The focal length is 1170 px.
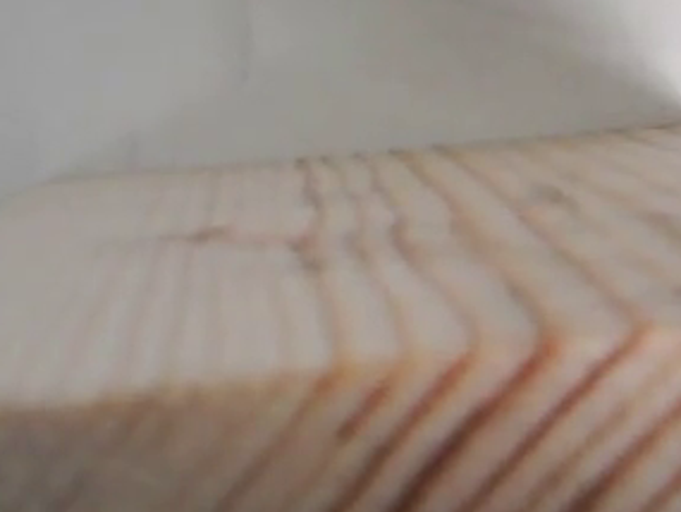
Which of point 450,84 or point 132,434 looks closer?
point 132,434

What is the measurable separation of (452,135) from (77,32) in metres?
0.044

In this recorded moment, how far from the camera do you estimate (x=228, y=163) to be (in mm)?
137

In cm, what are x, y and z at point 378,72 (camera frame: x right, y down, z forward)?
(0.4, -2.1, 13.6)

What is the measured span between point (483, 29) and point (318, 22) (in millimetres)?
19

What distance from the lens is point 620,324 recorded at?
0.198 feet

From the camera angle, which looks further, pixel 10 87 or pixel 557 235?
pixel 10 87

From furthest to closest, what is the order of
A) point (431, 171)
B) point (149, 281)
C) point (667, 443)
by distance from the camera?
1. point (431, 171)
2. point (149, 281)
3. point (667, 443)

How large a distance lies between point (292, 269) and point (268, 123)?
0.190 feet

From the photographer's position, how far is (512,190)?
0.101 metres

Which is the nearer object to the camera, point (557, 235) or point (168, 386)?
point (168, 386)

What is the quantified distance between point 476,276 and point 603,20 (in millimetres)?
74

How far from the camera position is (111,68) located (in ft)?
0.440

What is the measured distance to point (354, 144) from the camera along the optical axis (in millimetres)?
137

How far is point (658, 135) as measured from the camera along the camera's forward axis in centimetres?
12.9

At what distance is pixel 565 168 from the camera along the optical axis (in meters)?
0.110

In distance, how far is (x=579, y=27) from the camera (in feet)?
0.449

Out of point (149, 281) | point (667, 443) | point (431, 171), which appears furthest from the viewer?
point (431, 171)

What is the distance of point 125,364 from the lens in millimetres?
64

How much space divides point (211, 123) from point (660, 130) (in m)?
0.052

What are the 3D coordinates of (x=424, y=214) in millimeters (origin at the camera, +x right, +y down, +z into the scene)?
(7, -3, 95)

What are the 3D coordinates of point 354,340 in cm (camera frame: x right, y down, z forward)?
(0.1, 0.4, 6.3)
